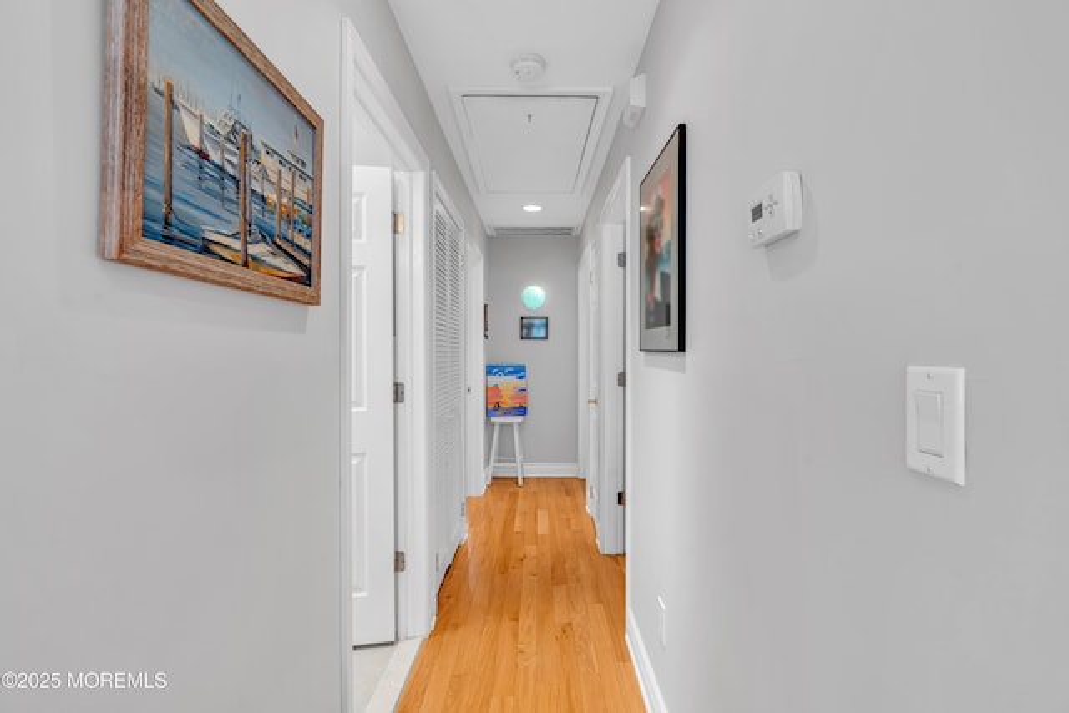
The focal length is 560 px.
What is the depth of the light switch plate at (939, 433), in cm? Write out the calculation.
Edge pixels: (937, 366), (937, 478)
Real size ≈ 11.8 cm
Apparent size = 478 - 366 = 112 px
Depth = focal length × real size / apparent size = 560 × 11.8 / 112 = 59.0 cm
